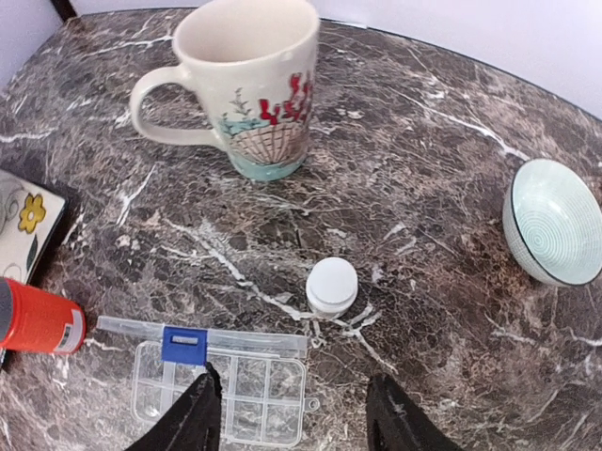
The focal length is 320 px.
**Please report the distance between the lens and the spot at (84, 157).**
~12.3 inches

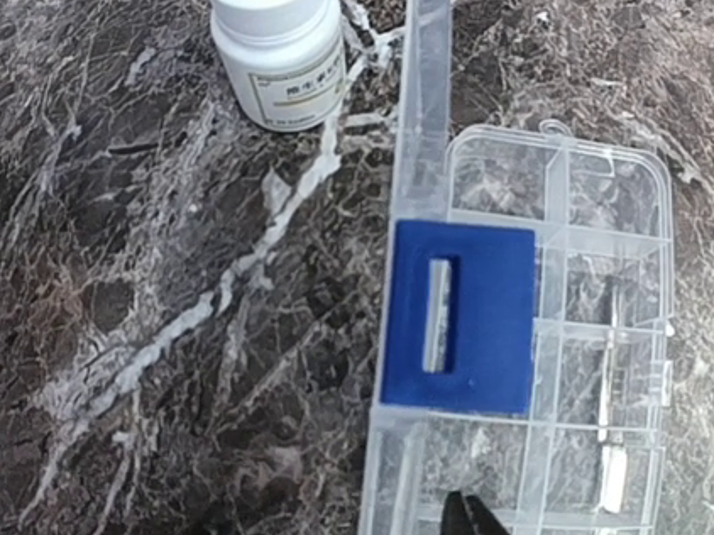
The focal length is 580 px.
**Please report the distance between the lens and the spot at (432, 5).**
~7.0 inches

